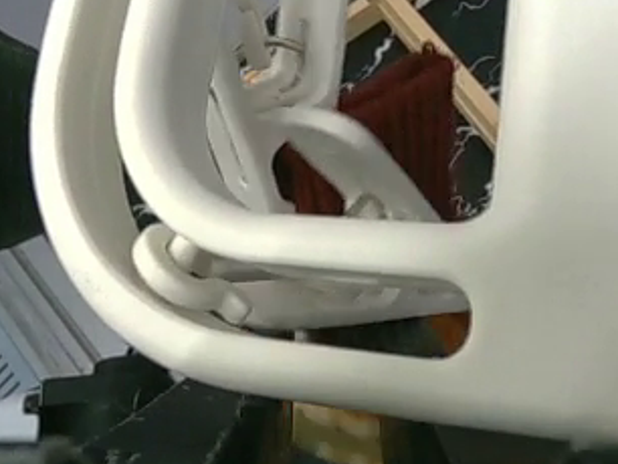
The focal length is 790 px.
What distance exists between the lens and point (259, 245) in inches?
3.32

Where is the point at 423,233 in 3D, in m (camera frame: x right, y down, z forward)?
(0.012, 0.000, 0.085)

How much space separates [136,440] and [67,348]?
1.838ft

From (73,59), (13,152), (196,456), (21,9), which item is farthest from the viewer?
(21,9)

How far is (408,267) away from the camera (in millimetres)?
84

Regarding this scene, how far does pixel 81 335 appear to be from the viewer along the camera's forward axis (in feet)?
2.007

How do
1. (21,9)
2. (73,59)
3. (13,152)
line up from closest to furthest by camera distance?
(73,59), (13,152), (21,9)

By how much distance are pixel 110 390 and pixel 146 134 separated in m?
0.358

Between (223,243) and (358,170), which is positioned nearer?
(223,243)

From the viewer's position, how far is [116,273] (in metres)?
0.090

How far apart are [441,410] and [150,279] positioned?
34 mm

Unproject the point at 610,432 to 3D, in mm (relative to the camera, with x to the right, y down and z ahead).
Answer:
(29, 19, 76)

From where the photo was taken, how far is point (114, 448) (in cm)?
7.9

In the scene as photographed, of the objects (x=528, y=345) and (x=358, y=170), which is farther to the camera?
(x=358, y=170)

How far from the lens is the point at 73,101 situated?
10.4 cm

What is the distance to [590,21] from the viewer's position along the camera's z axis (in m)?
0.084

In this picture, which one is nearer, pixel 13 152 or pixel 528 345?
pixel 528 345

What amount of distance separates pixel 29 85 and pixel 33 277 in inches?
19.20

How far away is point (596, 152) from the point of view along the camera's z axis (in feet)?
0.268

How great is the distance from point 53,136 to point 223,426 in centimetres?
4.3

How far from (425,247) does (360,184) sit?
39 mm

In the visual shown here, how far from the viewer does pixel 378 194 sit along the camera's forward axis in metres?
0.122

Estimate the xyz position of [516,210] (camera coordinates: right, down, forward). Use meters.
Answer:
(0.022, -0.002, 0.083)
